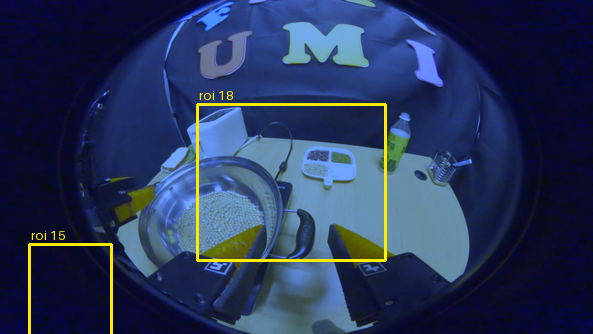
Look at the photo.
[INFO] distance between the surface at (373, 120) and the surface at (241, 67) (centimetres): 66
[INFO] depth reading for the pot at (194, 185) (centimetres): 26
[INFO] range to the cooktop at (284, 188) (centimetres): 32
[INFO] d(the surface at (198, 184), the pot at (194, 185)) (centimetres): 1
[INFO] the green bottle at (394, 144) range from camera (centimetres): 35
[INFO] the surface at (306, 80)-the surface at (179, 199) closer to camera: surface at (179, 199)
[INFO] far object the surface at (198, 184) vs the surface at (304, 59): surface at (304, 59)
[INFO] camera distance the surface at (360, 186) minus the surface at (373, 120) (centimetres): -19
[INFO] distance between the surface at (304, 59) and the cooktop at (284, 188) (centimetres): 58
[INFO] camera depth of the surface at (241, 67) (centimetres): 48
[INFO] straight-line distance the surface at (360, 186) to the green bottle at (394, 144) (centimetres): 17
